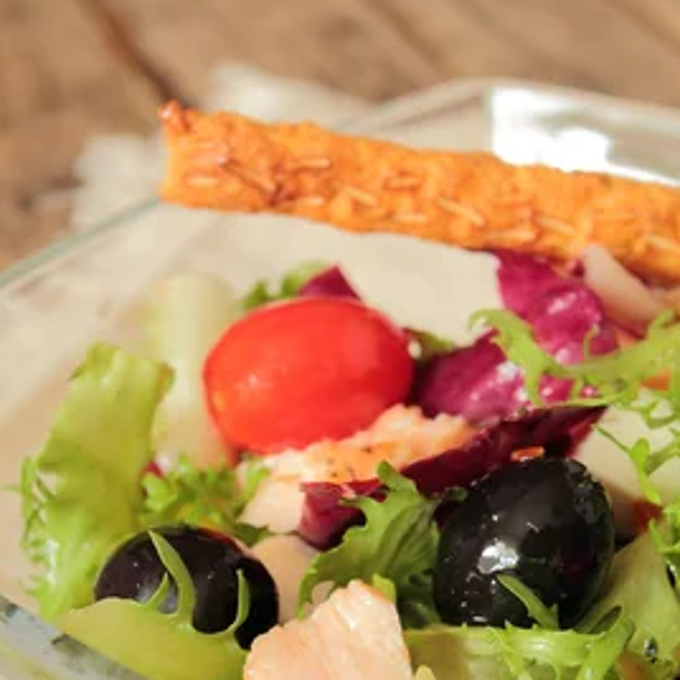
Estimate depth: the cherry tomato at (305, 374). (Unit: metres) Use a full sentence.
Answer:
Relative to the camera, the cherry tomato at (305, 374) sits at a depth of 0.382 m.
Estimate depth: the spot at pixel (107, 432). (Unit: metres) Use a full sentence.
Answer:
Relative to the camera, the spot at pixel (107, 432) sits at a depth of 0.375 m.
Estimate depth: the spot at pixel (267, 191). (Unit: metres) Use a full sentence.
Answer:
Relative to the camera, the spot at pixel (267, 191) sits at a depth of 0.369 m.
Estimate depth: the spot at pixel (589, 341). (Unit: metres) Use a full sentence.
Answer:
Relative to the camera, the spot at pixel (589, 341) sits at a depth of 0.374 m.
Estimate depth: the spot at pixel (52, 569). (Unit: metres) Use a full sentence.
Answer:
Relative to the camera, the spot at pixel (52, 569) sits at a depth of 0.368 m.
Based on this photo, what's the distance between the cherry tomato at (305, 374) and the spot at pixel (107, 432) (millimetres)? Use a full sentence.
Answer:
The distance separating the cherry tomato at (305, 374) and the spot at pixel (107, 432) is roughly 31 mm.
